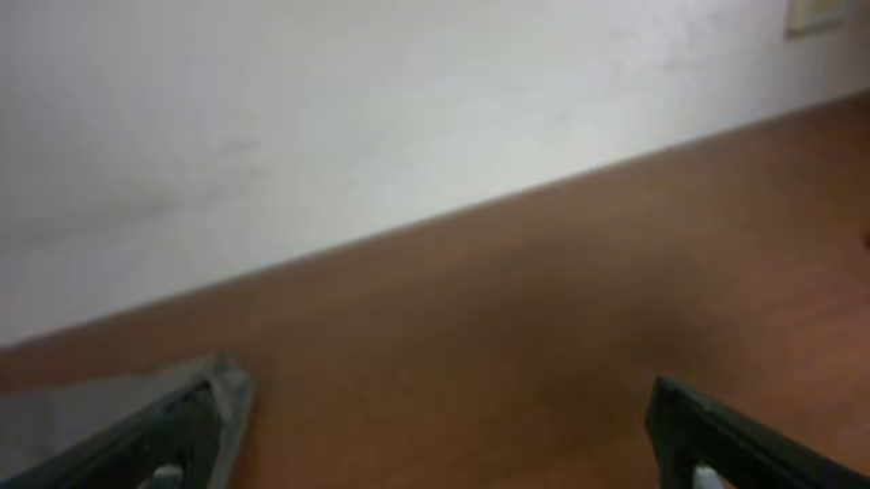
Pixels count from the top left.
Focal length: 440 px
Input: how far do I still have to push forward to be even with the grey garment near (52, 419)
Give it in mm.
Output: About 178 mm.
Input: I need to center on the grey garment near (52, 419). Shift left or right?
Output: Left.
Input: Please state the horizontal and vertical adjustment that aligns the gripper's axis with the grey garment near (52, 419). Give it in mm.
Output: Left 302 mm / down 202 mm.
